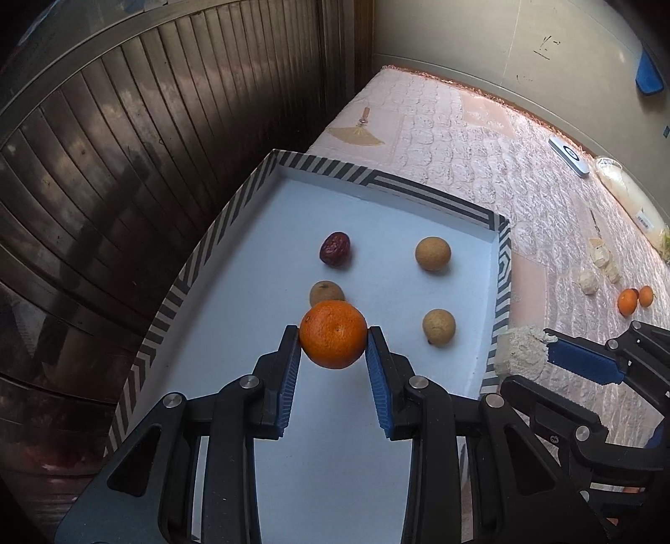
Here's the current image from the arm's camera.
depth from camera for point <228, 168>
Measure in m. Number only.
0.318
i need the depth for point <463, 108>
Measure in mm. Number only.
341
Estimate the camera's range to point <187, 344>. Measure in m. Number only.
0.174
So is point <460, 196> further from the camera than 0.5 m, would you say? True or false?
false
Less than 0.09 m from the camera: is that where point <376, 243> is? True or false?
false
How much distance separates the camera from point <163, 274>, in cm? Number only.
26.1
